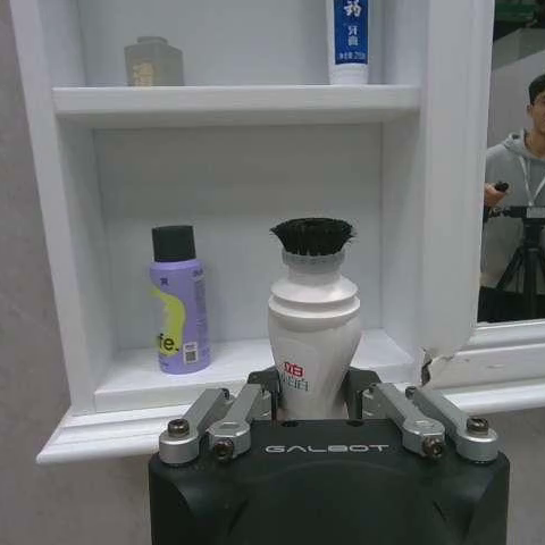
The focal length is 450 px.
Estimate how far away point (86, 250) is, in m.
0.338
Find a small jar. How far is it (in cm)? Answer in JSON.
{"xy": [153, 63], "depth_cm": 32.0}
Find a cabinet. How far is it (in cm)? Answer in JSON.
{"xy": [232, 102], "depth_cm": 30.0}
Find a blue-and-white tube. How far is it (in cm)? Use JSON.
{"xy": [350, 39], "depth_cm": 34.6}
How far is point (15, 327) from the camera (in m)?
0.405
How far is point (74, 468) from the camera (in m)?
0.436
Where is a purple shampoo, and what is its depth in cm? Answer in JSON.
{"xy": [179, 300], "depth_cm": 34.3}
